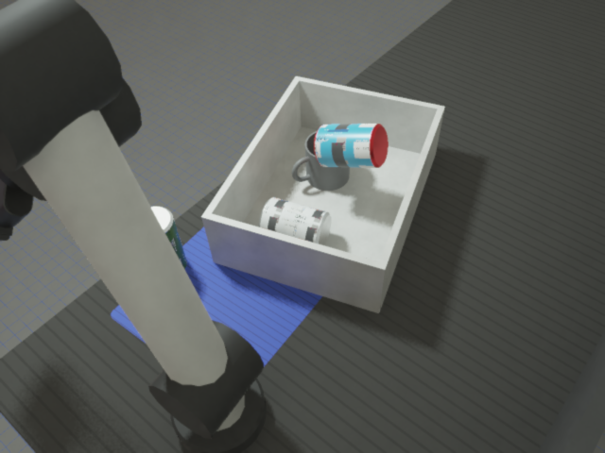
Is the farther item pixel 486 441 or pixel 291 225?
pixel 291 225

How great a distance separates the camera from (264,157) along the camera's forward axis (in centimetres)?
105.1

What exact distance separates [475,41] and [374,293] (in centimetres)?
84.4

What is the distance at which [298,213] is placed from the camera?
94.8cm

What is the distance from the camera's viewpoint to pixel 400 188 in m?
1.080

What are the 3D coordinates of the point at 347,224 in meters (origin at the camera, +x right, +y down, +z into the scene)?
(0.082, -0.004, 1.026)

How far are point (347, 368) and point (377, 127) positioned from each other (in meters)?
0.387

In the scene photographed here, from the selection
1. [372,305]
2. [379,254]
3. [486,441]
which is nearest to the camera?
[486,441]

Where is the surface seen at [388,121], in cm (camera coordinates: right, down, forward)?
(16.9, -20.8, 111.2)

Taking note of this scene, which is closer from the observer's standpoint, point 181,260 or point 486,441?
point 486,441

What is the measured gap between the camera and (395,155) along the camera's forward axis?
1141mm

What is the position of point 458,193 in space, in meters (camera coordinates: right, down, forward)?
(0.295, -0.062, 1.070)

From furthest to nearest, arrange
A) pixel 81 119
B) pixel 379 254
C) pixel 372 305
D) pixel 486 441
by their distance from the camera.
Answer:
pixel 379 254, pixel 372 305, pixel 486 441, pixel 81 119

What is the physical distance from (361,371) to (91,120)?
1.819 ft

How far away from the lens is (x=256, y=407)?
775 mm

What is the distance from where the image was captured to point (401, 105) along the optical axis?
1072 millimetres

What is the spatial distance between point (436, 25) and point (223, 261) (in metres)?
0.898

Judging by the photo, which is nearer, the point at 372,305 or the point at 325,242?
the point at 372,305

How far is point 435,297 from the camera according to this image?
3.023 feet

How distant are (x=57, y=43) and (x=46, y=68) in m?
0.021

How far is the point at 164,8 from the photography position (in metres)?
3.303

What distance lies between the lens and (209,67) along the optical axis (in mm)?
2898

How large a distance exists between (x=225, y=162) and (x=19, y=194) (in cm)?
183.7
